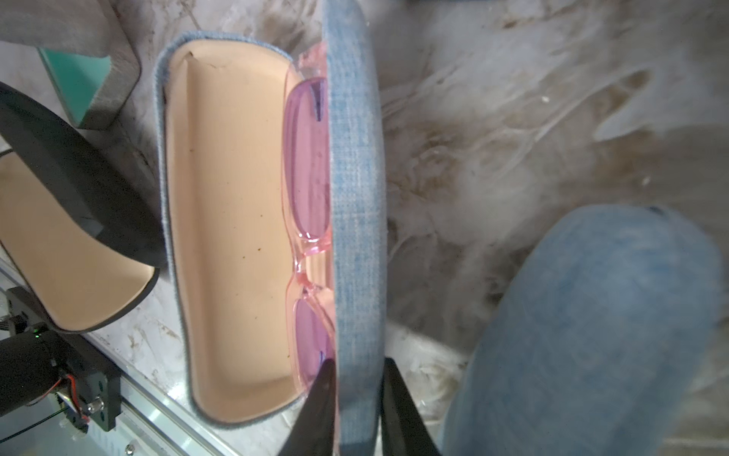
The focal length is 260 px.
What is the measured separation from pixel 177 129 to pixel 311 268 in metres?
0.072

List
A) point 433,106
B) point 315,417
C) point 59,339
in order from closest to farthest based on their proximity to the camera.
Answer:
point 315,417 → point 433,106 → point 59,339

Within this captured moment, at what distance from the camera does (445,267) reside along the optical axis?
0.368ft

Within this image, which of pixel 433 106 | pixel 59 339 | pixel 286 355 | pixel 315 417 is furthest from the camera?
pixel 59 339

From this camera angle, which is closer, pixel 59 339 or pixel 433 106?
pixel 433 106

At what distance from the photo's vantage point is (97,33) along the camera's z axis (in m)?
0.136

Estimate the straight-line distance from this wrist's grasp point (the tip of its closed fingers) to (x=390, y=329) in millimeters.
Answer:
35

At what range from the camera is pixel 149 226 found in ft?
0.517

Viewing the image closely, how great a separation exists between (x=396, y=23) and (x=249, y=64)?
0.062 meters

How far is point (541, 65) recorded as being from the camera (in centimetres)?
8.9

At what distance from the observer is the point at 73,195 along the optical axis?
12.8cm

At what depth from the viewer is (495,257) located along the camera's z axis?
0.104 m

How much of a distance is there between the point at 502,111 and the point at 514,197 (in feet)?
0.099

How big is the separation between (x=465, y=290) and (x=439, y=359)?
3.4 centimetres

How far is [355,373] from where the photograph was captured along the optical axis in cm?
7.2

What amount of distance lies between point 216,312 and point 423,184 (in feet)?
0.348

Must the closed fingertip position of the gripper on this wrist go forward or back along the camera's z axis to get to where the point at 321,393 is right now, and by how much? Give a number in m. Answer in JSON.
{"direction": "back", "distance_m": 0.020}

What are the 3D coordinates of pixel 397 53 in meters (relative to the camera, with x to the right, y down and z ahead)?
(0.016, -0.067, 0.106)

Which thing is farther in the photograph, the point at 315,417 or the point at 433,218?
the point at 433,218

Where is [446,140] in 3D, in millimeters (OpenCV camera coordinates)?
(35, -33, 104)

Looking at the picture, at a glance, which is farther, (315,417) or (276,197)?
(276,197)

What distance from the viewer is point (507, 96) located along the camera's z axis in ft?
0.310

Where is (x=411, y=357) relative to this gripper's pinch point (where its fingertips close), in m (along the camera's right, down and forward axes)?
(0.025, 0.008, 0.030)

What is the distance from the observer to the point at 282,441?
16.9 centimetres

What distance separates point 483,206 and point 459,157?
21 millimetres

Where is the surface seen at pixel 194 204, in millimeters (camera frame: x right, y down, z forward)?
(-68, -9, 106)

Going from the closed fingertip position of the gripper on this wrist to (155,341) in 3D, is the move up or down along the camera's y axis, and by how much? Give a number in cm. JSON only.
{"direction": "down", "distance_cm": 3.5}
